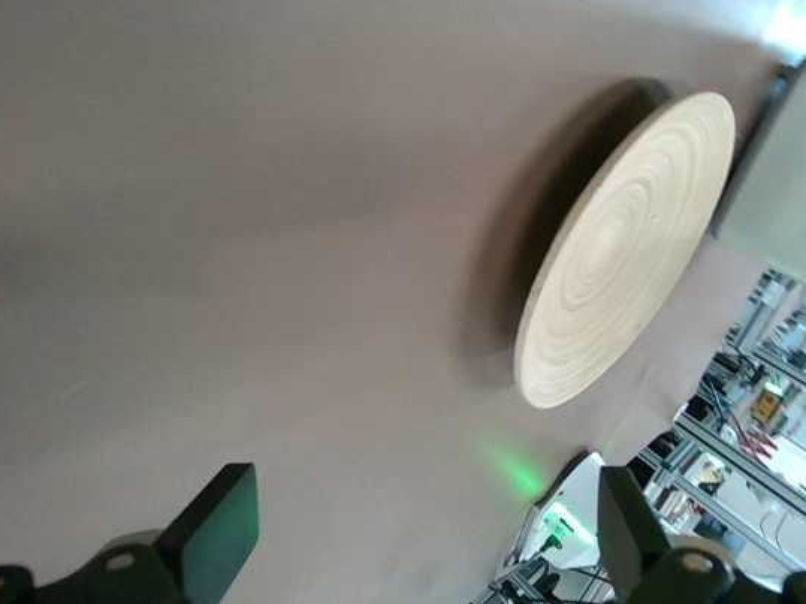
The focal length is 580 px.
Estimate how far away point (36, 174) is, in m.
0.179
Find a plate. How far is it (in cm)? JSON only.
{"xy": [630, 235], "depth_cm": 53.0}
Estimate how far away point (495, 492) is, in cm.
70.1
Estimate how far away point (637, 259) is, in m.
0.573
